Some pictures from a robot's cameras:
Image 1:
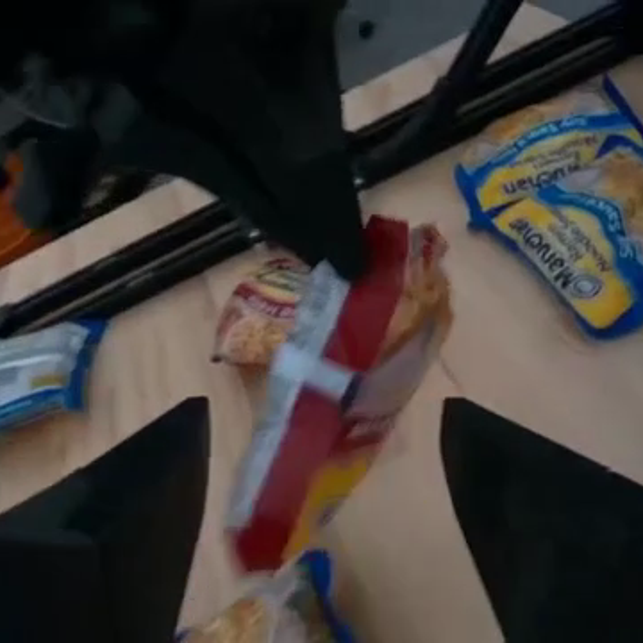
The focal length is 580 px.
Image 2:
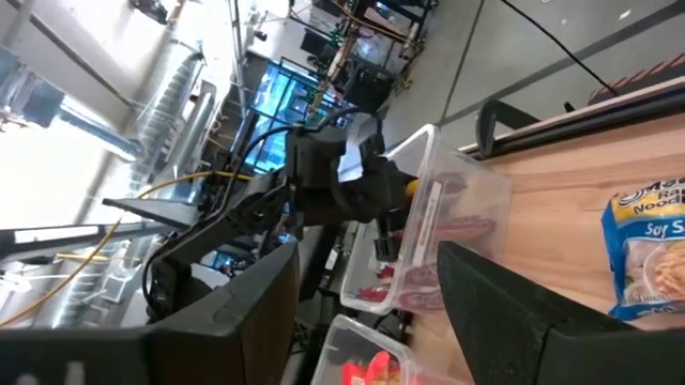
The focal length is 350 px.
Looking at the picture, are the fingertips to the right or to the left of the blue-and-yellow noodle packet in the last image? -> left
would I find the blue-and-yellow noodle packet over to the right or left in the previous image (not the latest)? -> right
